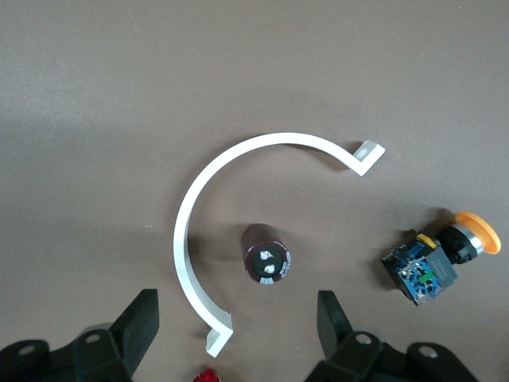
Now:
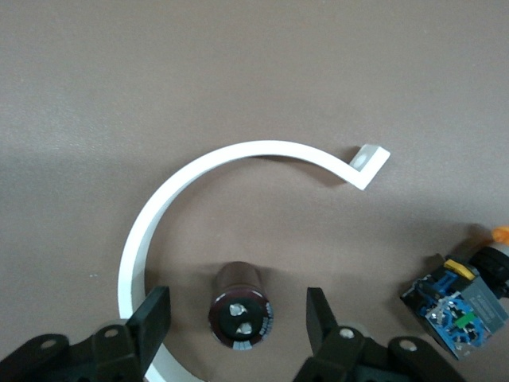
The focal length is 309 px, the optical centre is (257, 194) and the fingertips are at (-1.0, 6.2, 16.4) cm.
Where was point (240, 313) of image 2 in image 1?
[267, 258]
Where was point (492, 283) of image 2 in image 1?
[449, 252]
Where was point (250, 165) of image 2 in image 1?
[276, 150]
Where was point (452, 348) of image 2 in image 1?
[415, 297]
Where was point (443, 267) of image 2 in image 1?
[415, 239]
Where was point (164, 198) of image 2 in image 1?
[210, 173]
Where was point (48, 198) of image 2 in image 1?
[118, 163]
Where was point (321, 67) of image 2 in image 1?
[338, 75]
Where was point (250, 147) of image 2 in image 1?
[279, 137]
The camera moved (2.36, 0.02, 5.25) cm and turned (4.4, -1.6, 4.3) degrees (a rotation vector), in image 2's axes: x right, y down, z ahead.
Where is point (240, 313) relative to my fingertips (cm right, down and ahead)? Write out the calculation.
Match in image 1: (267, 258)
Lens distortion: small
Without the rotation = (267, 258) rotated by (-4.4, 1.6, -4.3) degrees = (282, 282)
Shift in x = 282 - 240 = 42 px
Pixels from centre = 282 - 257 = 25 px
Depth = (focal length × move right - pixels from centre × move ahead) / shift = (309 × 2.36 - 25 × 5.25) / 42 = (729.24 - 131.25) / 42 = 597.99 / 42 = 14.2 cm
Right of the camera = (x - centre x) × depth / focal length = (240 - 257) × 14.2 / 309 = -0.8 cm
Down from the camera = (y - centre y) × depth / focal length = (313 - 194) × 14.2 / 309 = 5.5 cm
Offset = (right, down, depth) - fingertips = (-0.8, 5.5, 14.2) - (-1.0, 6.2, 16.4) = (0.2, -0.7, -2.2) cm
Between the fingers? yes
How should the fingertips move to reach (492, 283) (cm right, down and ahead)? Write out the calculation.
Match in image 1: (449, 252)
Lens distortion: small
Without the rotation = (449, 252) rotated by (-4.4, 1.6, -4.3) degrees = (469, 263)
Shift in x = 469 - 492 = -23 px
Pixels from centre = 469 - 257 = 212 px
Depth = (focal length × move right - pixels from centre × move ahead) / shift = (309 × 2.36 - 212 × 5.25) / (-23) = (729.24 - 1113) / (-23) = -383.76 / (-23) = 16.7 cm
Right of the camera ≈ 12.9 cm
Down from the camera ≈ 4.8 cm
Offset = (right, down, depth) - fingertips = (12.9, 4.8, 16.7) - (-1.0, 6.2, 16.4) = (13.9, -1.4, 0.3) cm
Between the fingers? no
